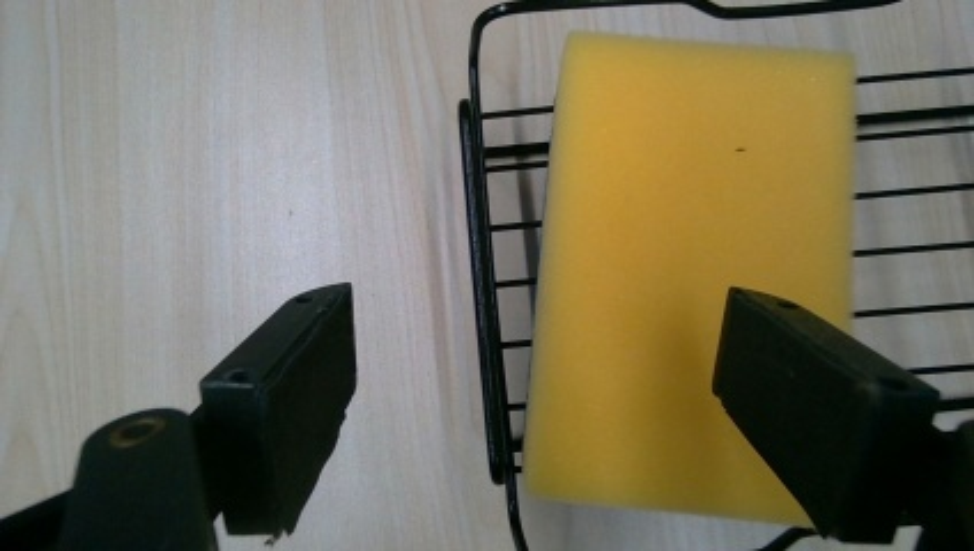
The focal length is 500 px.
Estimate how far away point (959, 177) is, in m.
0.18
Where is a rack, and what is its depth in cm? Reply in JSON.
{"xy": [938, 125], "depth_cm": 18.4}
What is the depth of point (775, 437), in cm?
7.6
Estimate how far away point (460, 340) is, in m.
0.18
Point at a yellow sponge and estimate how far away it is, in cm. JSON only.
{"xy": [699, 205], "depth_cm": 11.4}
